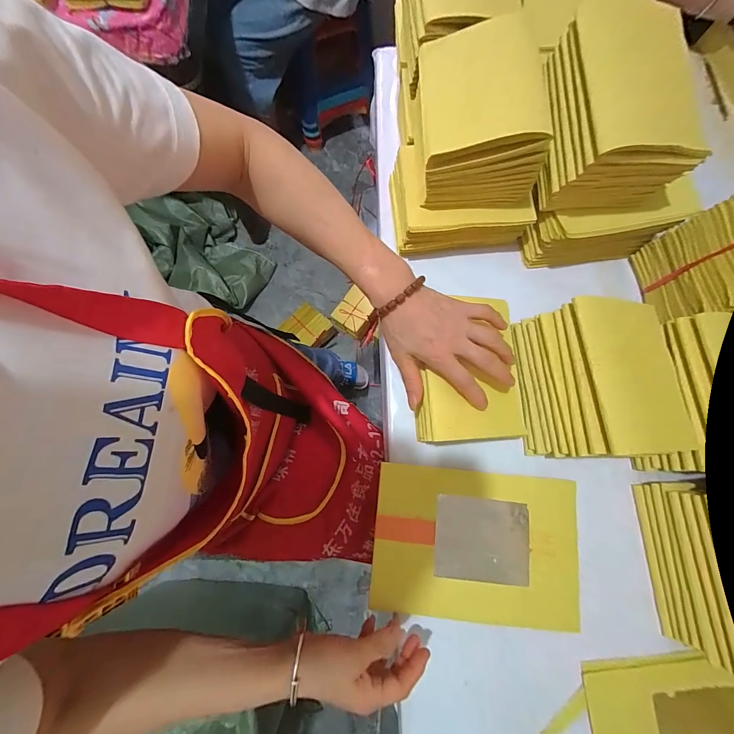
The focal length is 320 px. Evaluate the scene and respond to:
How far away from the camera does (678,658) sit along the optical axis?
1.155 ft

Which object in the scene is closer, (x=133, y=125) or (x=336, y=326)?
(x=133, y=125)

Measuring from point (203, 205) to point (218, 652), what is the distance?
149.2 cm

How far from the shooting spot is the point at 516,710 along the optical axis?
359mm

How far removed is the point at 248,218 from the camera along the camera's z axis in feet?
4.72

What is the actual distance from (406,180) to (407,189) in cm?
1.7

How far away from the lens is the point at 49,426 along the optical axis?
154mm

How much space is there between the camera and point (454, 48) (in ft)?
1.21

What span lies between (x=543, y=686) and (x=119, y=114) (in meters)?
0.63

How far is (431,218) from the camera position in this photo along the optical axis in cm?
39.5

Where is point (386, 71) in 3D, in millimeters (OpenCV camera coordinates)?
(33, -510, 560)

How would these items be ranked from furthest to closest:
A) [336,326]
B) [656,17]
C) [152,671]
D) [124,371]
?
[336,326] → [656,17] → [152,671] → [124,371]

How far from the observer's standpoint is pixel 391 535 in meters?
0.38

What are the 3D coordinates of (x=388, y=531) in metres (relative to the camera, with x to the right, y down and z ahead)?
(0.024, 0.191, 0.376)

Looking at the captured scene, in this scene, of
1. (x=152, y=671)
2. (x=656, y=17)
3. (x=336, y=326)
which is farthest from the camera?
(x=336, y=326)

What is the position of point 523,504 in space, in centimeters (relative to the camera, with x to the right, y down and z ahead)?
(18.2, 16.1, 37.9)

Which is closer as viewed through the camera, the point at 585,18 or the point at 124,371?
the point at 124,371

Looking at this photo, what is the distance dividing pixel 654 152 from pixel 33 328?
0.48 metres

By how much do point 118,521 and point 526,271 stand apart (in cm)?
50.5

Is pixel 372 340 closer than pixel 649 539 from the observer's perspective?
No

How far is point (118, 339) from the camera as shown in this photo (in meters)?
0.18

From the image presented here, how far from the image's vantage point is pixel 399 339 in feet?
1.03

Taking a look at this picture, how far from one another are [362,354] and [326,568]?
2.697 feet
